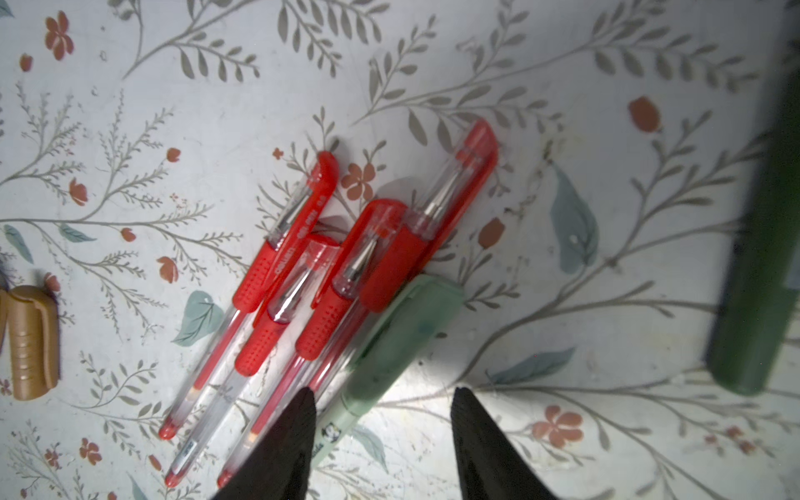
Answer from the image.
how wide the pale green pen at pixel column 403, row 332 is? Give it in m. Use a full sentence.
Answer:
The width across the pale green pen at pixel column 403, row 332 works out to 0.017 metres.
